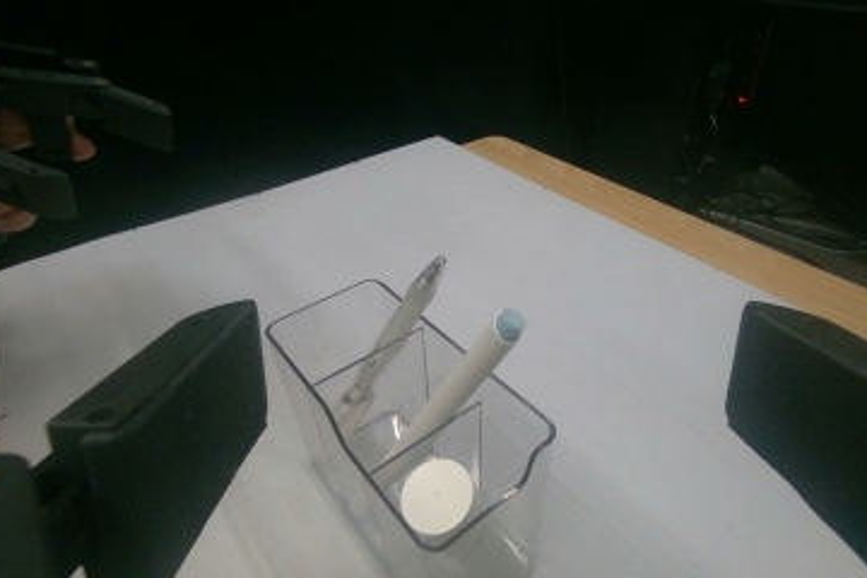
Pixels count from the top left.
**Question:** Determine whether the short white cylinder is narrower than 2 inches. Return JSON.
**Answer:** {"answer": true}

